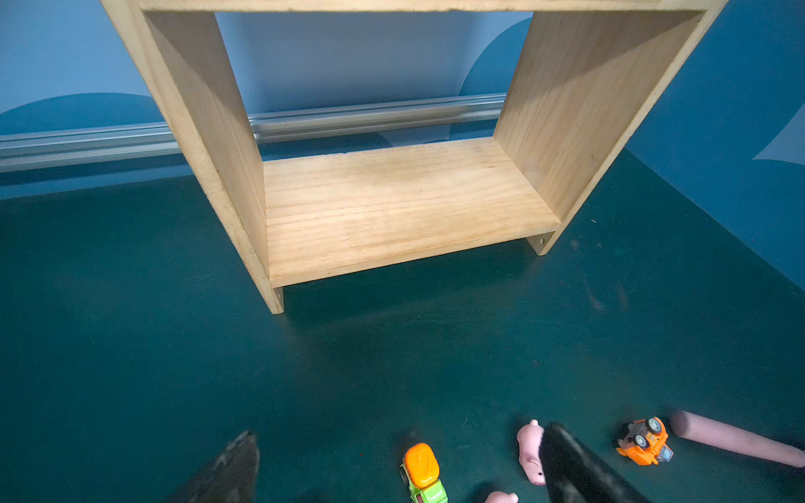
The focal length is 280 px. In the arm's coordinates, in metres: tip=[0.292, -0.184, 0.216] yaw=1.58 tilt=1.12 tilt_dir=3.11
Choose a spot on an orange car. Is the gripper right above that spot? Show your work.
Orange car: pixel (644, 447)
Spot straight below the gripper: (374, 484)
Error right in the picture ≈ 0.261 m
Error up in the picture ≈ 0.025 m
Picture right, in the arm's axes = (cos(yaw), sin(yaw)) = (cos(1.58), sin(1.58)) = (-0.009, 1.000)
Picture up, in the arm's axes = (-sin(yaw), cos(yaw)) = (-1.000, -0.009)
Move = error right × picture right + error up × picture up = 0.261 × (-0.009, 1.000) + 0.025 × (-1.000, -0.009) = (-0.027, 0.261) m
New position = tip + move = (0.292, -0.184) + (-0.027, 0.261) = (0.265, 0.077) m
Distance to move = √((-0.027)² + 0.261²) = 0.262 m
Lined up (within 0.02 m)? 0.262 ≥ 0.02, so no
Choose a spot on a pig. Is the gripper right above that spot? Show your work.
Pig: pixel (529, 435)
Spot straight below the gripper: (374, 484)
Error right in the picture ≈ 0.147 m
Error up in the picture ≈ 0.035 m
Picture right, in the arm's axes = (cos(yaw), sin(yaw)) = (cos(1.58), sin(1.58)) = (-0.009, 1.000)
Picture up, in the arm's axes = (-sin(yaw), cos(yaw)) = (-1.000, -0.009)
Move = error right × picture right + error up × picture up = 0.147 × (-0.009, 1.000) + 0.035 × (-1.000, -0.009) = (-0.036, 0.147) m
New position = tip + move = (0.292, -0.184) + (-0.036, 0.147) = (0.256, -0.037) m
Distance to move = √((-0.036)² + 0.147²) = 0.151 m
Lined up (within 0.02 m)? 0.151 ≥ 0.02, so no
